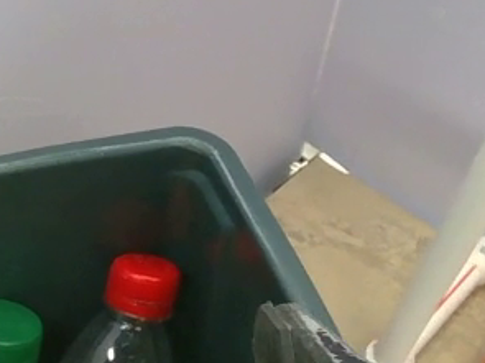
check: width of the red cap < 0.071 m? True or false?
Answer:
true
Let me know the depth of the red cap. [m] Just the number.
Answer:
0.313
